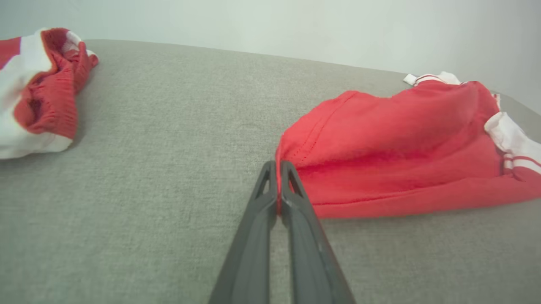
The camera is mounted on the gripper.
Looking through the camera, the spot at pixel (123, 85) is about 0.220 meters away.
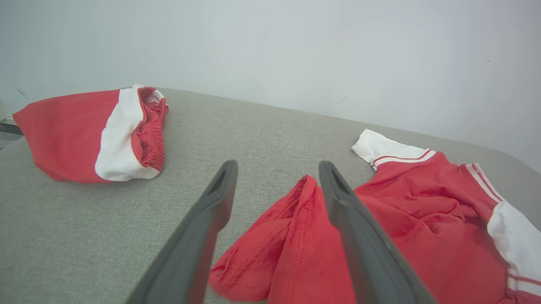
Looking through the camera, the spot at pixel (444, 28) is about 0.519 meters away.
